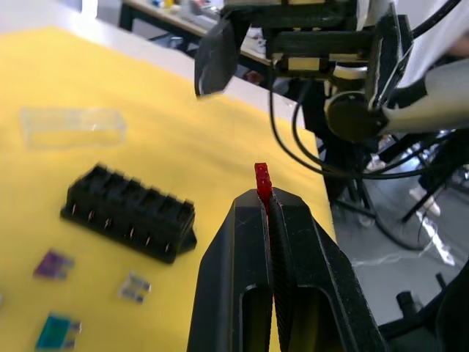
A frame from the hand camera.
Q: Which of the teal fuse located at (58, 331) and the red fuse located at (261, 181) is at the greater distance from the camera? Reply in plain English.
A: Of the teal fuse located at (58, 331) and the red fuse located at (261, 181), the one with the larger depth is the teal fuse.
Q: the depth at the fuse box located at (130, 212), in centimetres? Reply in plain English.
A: From the viewpoint of this photo, the fuse box located at (130, 212) is 21.7 cm away.
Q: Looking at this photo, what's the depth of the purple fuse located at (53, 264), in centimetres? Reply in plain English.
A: The distance between the lens and the purple fuse located at (53, 264) is 19.5 cm.
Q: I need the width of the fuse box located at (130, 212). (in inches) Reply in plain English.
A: The breadth of the fuse box located at (130, 212) is about 1.9 in.
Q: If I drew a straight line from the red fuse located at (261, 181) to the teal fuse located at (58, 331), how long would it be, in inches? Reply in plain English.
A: Measured point to point, the red fuse located at (261, 181) and the teal fuse located at (58, 331) are 6.2 in apart.
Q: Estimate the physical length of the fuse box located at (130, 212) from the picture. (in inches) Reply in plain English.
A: Along its longest axis, the fuse box located at (130, 212) measures 4.3 in.
